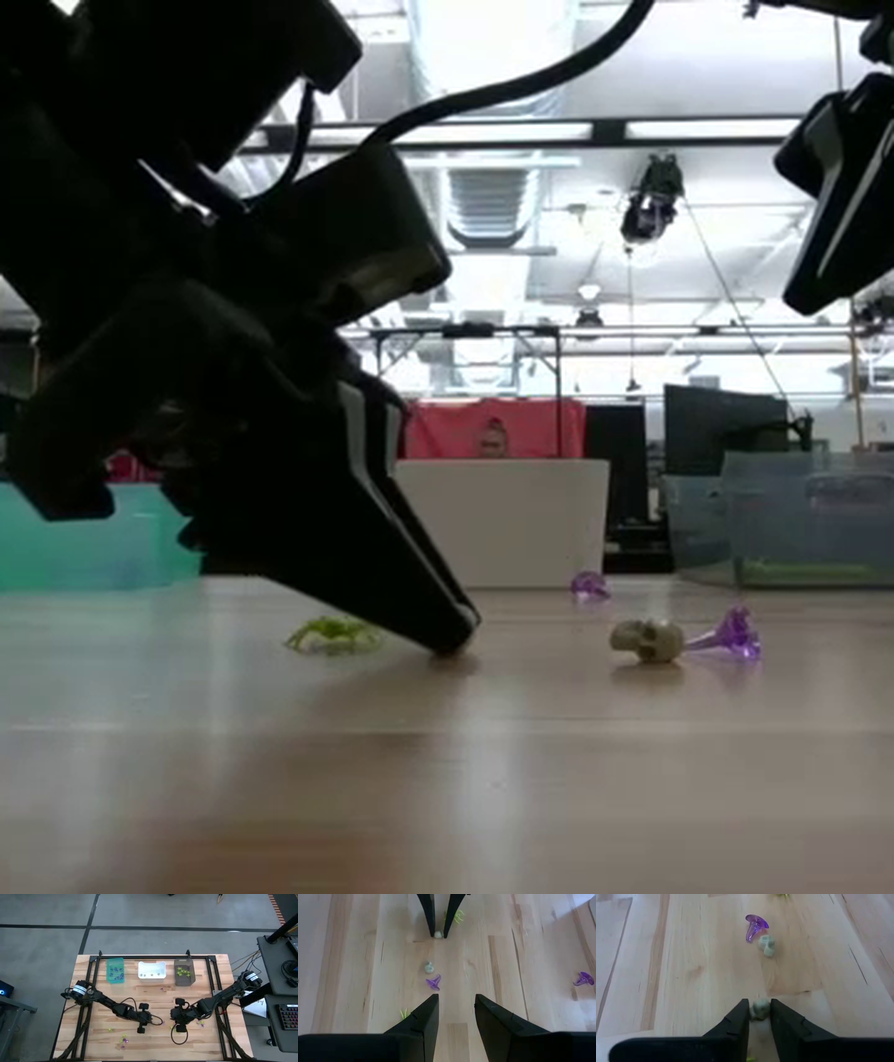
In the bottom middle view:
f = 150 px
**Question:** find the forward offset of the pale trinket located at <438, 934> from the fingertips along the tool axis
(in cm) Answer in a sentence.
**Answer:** Along where the gripper points, the separation between its tips and the pale trinket located at <438, 934> is 15.2 cm.

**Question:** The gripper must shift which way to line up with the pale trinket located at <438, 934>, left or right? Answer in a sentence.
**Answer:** To reach the pale trinket located at <438, 934>, the hand has to go left.

